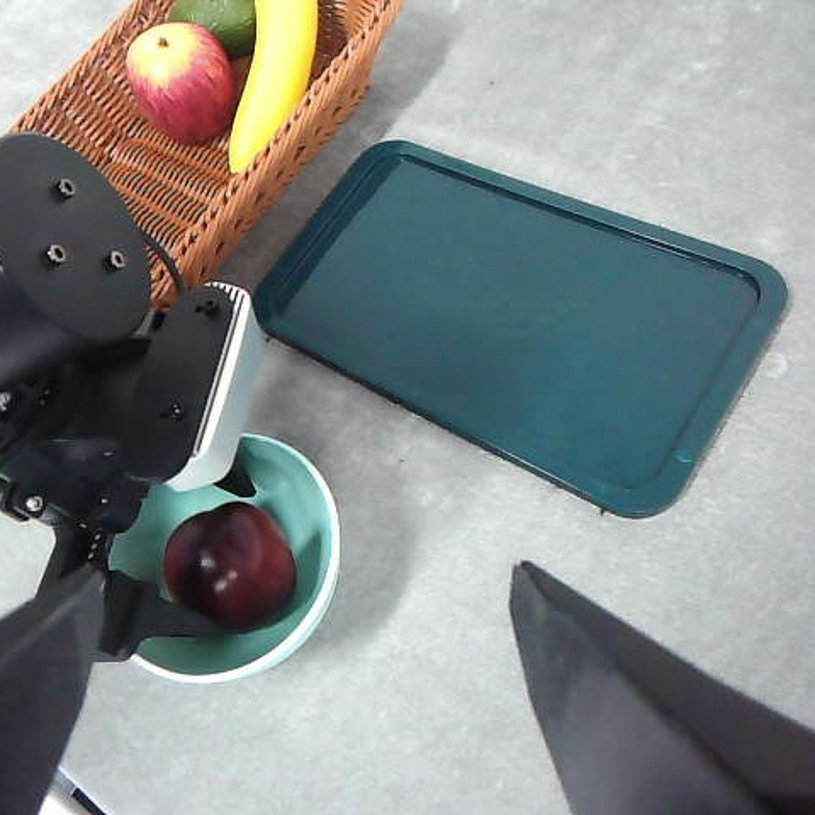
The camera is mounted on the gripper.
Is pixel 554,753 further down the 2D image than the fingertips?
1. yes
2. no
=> 1. yes
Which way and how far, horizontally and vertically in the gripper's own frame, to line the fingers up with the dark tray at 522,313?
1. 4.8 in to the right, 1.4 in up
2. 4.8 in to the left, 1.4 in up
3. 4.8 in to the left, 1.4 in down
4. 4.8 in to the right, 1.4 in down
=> 4. 4.8 in to the right, 1.4 in down
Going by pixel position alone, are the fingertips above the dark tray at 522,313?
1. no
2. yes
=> 1. no
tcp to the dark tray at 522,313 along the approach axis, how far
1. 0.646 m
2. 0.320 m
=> 2. 0.320 m
